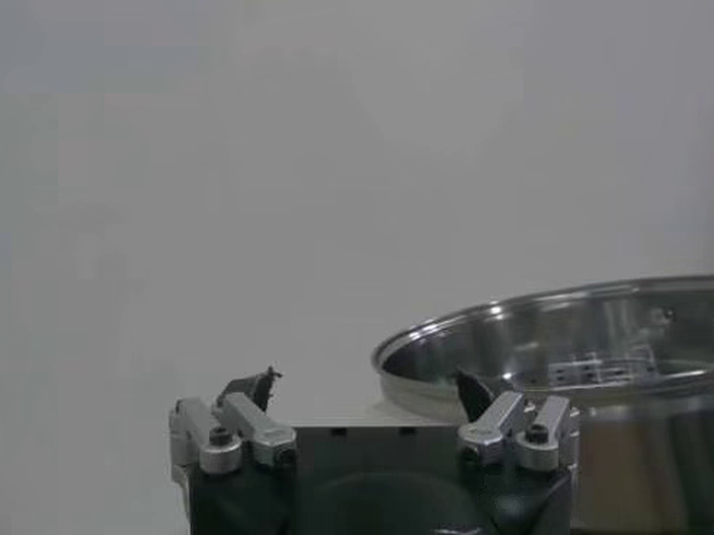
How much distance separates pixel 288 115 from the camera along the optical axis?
2.051 feet

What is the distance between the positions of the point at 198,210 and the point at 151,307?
0.440ft

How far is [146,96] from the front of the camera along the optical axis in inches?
22.76

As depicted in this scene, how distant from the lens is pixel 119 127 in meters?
0.571

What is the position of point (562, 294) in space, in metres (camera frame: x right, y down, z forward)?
(0.188, 0.025, 0.449)

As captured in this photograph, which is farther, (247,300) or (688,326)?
(247,300)

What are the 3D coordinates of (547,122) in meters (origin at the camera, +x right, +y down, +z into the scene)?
(0.287, -0.218, 0.737)

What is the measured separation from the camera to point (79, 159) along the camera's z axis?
56.0 cm

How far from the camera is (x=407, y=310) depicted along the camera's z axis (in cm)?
67.0

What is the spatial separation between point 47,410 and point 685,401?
0.632 m

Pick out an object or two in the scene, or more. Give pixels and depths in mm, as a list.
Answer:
- steamer [628, 349]: 431 mm

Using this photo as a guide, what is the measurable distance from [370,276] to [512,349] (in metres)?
0.258

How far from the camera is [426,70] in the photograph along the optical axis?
68.0 cm

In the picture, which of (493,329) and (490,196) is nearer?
(493,329)

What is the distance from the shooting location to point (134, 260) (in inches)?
22.75

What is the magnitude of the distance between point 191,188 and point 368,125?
24.9 centimetres

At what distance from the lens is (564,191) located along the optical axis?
74.5cm

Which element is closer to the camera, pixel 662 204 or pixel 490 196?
pixel 490 196
